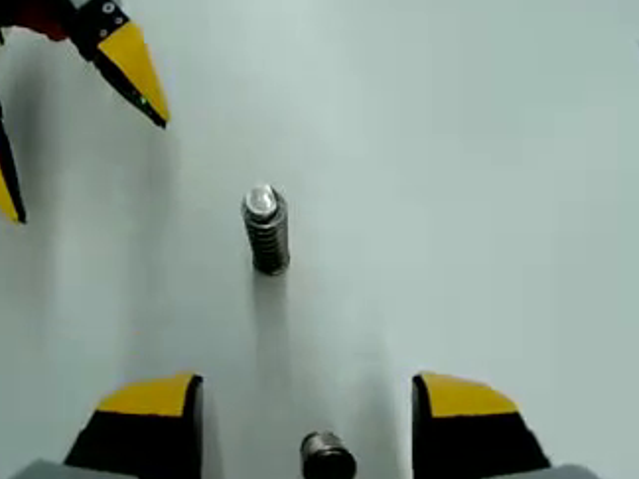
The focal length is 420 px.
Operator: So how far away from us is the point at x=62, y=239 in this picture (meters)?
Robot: About 0.186m from the camera.
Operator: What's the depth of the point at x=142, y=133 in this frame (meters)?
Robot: 0.214m from the camera.
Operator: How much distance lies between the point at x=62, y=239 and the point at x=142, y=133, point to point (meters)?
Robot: It's about 0.075m.
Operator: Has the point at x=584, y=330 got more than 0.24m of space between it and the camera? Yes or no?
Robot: no
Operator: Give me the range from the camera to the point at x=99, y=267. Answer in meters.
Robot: Close to 0.182m.
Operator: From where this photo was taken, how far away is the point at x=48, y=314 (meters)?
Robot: I'd estimate 0.170m.
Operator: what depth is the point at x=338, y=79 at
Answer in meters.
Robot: Roughly 0.235m from the viewpoint.
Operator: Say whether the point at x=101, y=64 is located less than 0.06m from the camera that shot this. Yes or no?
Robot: no
